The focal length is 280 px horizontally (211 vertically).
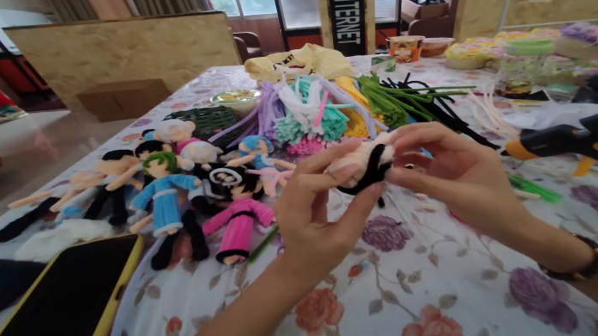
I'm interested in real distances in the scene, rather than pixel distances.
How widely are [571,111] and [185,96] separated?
3.026 feet

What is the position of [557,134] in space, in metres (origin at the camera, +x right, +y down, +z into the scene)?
(0.306, -0.050, 0.288)

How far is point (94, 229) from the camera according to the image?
0.37 m

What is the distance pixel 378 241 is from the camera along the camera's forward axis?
306mm

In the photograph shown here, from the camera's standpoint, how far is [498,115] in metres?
0.47

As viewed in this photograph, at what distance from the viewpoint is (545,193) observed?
0.31 metres

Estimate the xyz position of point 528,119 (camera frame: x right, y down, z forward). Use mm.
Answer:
(398, -107, 421)

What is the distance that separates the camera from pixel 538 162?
14.16 inches

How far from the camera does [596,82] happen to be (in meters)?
0.37

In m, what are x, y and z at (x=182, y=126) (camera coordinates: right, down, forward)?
(-0.159, -0.078, 0.394)

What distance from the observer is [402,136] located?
7.42 inches

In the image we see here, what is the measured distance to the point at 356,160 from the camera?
0.19 metres

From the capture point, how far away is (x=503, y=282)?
24.8cm
